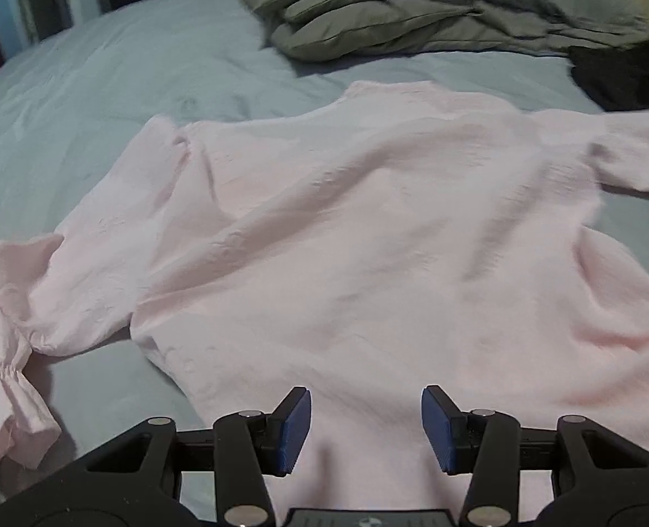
For this image, is the camera closer to point (242, 370) or not, when compared with point (502, 76)? Answer yes or no.
Yes
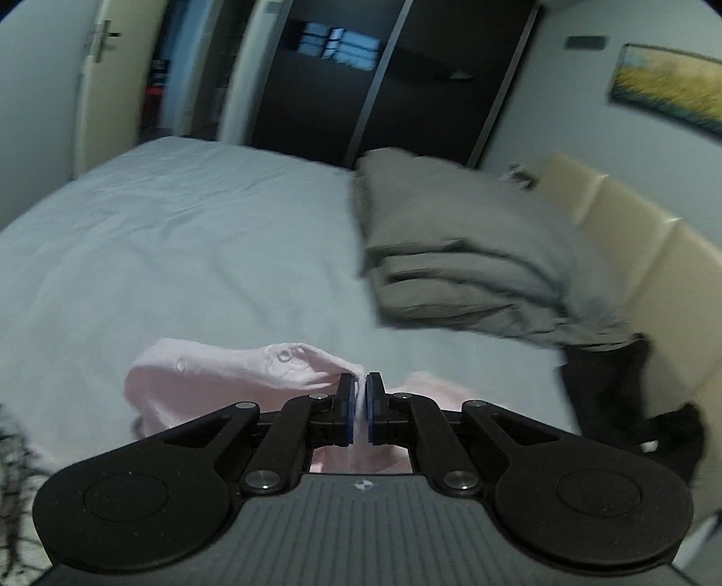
For this image, is the camera closer to point (268, 294) or not, when compared with point (542, 456)? Answer yes or no.
No
